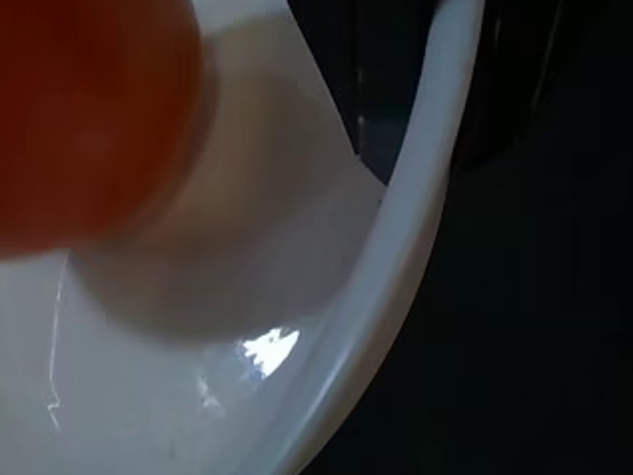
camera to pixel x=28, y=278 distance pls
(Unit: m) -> 0.151 meters.
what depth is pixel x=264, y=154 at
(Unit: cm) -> 13.4 centimeters.
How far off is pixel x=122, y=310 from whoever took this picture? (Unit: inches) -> 5.5 inches.
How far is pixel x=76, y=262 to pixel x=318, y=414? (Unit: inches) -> 3.5 inches.
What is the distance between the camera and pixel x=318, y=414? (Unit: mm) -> 69 millimeters.
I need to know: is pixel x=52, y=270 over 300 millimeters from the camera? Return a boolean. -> False
